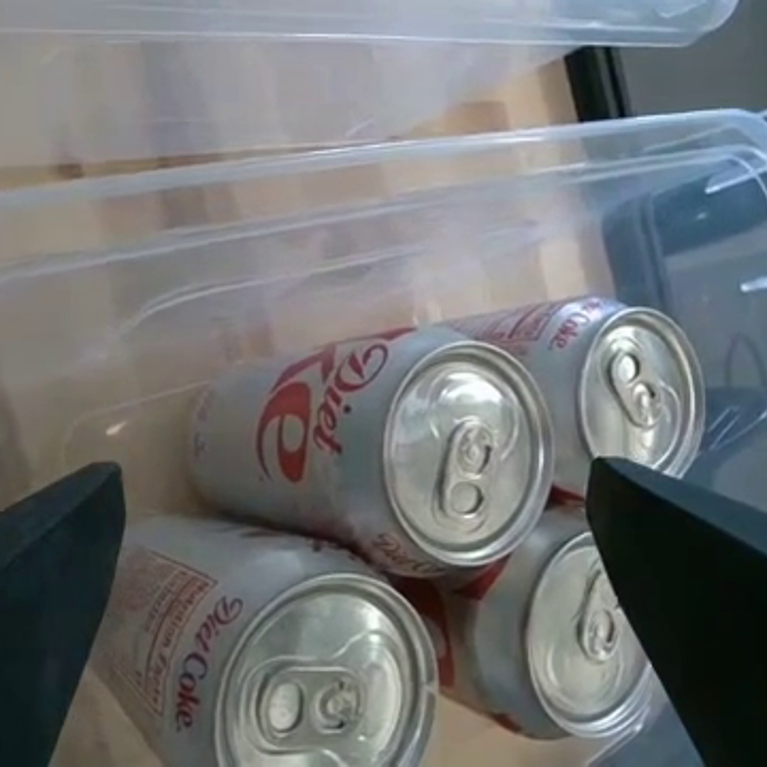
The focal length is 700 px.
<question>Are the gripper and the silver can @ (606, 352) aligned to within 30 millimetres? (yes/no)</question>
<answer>no</answer>
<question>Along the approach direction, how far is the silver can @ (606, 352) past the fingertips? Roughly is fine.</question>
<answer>0.09 metres</answer>
